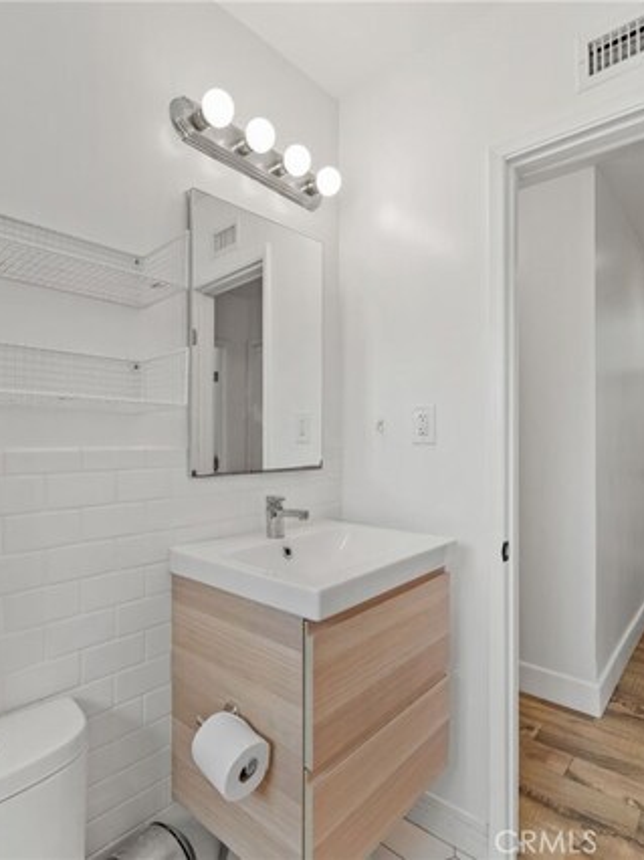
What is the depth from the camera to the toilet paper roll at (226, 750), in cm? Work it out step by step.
Edge pixels: (198, 725), (261, 784)
True span across the view ≈ 18.7 cm
Span in the image = √((261 - 198)² + (784 - 725)²) = 86 px
Focal length ≈ 540 px
Depth = focal length · true span / span in the image = 540 · 18.7 / 86 = 117.4 cm
